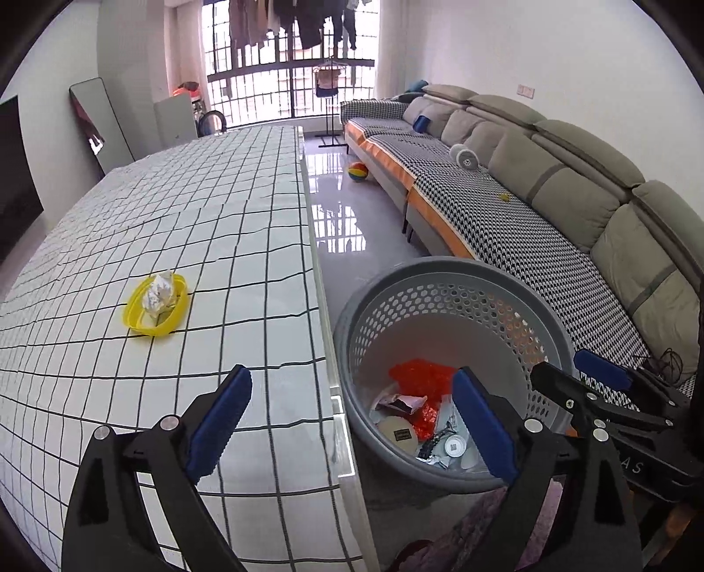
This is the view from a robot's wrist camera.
The glossy floor at <348, 220>: more than 100 in from the lens or not?
No
The tabletop at <184, 246>: more than 25 in from the lens or not?
No
The spot at <443, 245>: more than 80 in from the lens or not?
No
